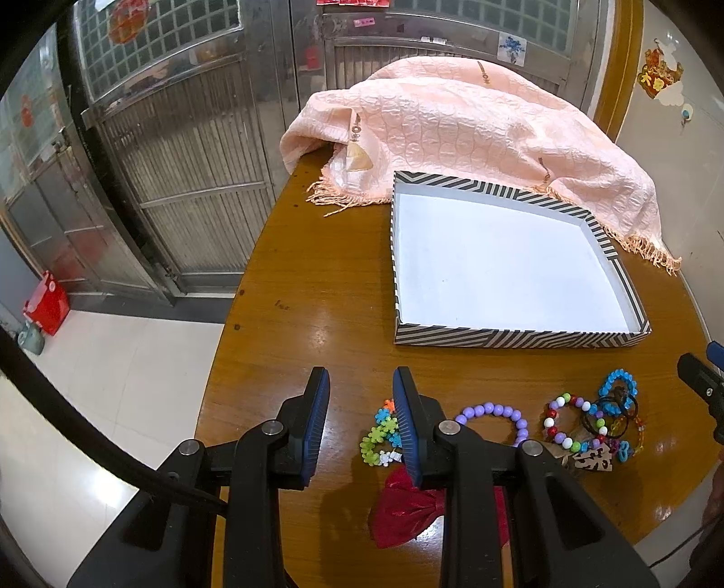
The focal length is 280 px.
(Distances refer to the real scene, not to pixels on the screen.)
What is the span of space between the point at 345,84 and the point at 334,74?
0.040 metres

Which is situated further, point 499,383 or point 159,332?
point 159,332

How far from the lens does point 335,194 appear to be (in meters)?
0.355

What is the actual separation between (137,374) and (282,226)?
1293 millimetres

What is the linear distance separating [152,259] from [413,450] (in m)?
1.415

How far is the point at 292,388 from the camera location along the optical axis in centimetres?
21.4

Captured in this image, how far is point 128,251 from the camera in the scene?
886mm

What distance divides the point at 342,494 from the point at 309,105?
459mm

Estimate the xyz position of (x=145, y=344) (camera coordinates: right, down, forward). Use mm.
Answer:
(-1112, 210, 1095)

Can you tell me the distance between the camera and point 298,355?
0.231 meters

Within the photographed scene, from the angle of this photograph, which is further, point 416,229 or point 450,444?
point 416,229

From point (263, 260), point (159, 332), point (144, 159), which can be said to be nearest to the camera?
point (263, 260)

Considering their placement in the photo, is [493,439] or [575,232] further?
[575,232]

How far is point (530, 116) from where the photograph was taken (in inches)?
14.79

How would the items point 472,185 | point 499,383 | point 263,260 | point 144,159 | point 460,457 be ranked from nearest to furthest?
1. point 460,457
2. point 499,383
3. point 263,260
4. point 472,185
5. point 144,159

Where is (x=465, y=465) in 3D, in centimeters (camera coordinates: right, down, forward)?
(2.7, 4.3, 6.1)

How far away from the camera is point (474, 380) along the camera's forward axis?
0.707 feet

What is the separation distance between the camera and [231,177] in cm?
75.3

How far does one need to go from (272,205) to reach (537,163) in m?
0.769

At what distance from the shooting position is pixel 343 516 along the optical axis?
157 millimetres

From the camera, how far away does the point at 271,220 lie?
333mm

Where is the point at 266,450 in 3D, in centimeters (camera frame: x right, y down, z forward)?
(-2.7, 4.2, 6.8)

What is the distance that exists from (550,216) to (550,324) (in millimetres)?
206
